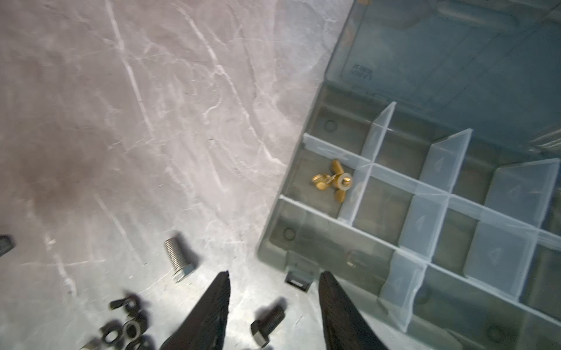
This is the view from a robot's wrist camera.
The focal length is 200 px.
Operator: how far ahead of the gripper tips is the silver screw located at x=184, y=267 along its axis
Give it in centimeters.
Robot: 10.4
Operator: How far to the left or right of where the gripper is pointing is the silver screw located at x=184, y=267 in centimeters? Positive means right.
Robot: -10.8
